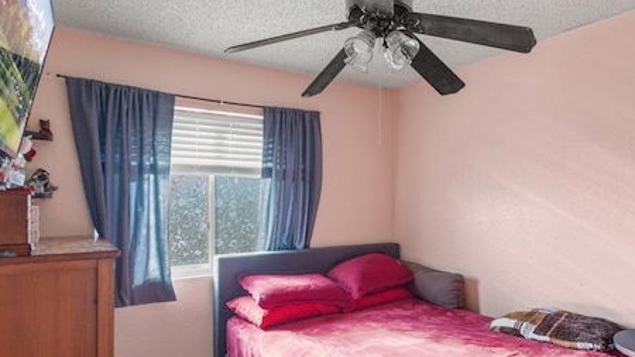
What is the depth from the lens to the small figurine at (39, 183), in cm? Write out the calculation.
Edge pixels: (33, 171), (50, 198)
Real span across the line of sight ≈ 19.2 cm
Apparent span = sqrt((50 - 33)^2 + (198 - 171)^2) = 32 px
Focal length ≈ 420 px
Distance from the camera = focal length * real span / apparent span = 420 * 19.2 / 32 = 252.0 cm
